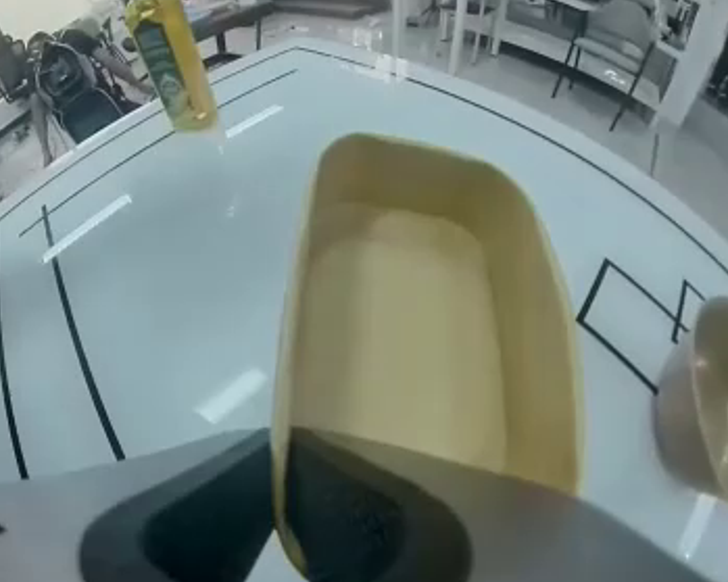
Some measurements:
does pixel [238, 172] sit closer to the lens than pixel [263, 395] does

No.

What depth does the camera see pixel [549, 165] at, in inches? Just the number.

10.3

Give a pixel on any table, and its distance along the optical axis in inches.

[138, 265], 7.6 inches

